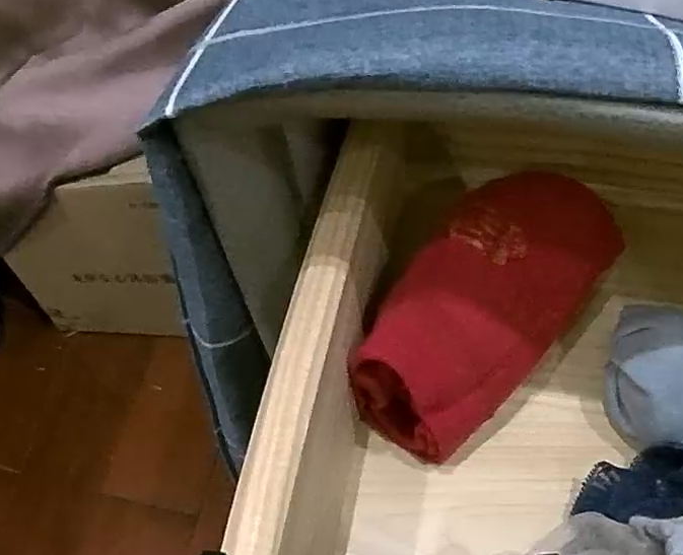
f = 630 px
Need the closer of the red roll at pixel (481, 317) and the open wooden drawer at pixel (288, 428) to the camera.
the open wooden drawer
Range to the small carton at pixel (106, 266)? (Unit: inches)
roughly 23.4 inches
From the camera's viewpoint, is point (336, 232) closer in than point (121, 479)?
yep
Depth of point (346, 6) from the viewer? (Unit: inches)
roughly 6.7 inches
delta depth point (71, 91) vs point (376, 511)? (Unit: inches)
roughly 12.6 inches
